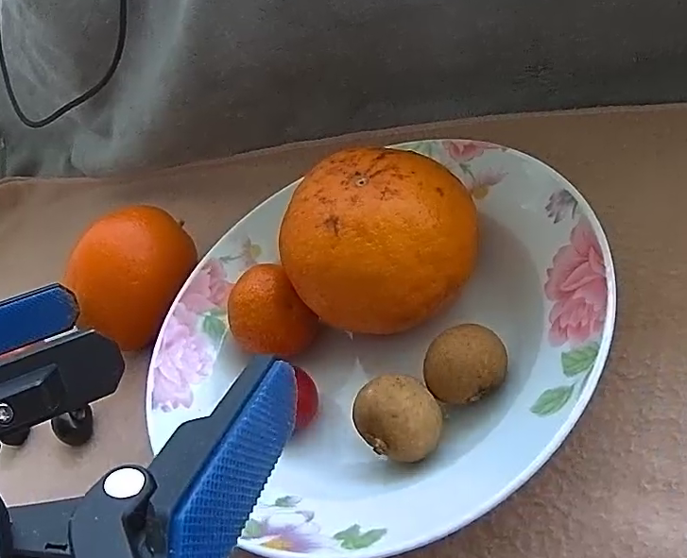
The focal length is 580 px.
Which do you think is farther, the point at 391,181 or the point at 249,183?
the point at 249,183

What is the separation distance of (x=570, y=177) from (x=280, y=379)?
16.9 cm

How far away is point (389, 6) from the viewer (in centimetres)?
22.8

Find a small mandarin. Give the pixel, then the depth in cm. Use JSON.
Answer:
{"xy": [270, 309], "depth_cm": 21.9}

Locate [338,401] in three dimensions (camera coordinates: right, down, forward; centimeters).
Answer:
(-0.3, 4.5, 21.3)

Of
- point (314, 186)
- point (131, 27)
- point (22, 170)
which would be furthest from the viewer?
point (22, 170)

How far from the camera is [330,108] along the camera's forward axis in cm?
29.1

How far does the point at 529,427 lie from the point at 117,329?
0.655ft

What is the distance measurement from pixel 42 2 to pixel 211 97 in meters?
0.145

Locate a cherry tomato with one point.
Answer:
(303, 396)

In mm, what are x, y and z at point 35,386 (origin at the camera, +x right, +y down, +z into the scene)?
(-82, 29, 135)

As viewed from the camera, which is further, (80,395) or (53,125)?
(53,125)

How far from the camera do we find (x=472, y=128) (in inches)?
10.53

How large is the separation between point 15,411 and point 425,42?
214mm

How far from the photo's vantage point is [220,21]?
25.8 centimetres

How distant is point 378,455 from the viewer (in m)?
0.188

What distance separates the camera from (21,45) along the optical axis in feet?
1.153

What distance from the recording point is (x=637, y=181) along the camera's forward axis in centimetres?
20.9

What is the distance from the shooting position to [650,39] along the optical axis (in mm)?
198

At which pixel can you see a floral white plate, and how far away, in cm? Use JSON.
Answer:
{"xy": [577, 311], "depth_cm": 16.6}
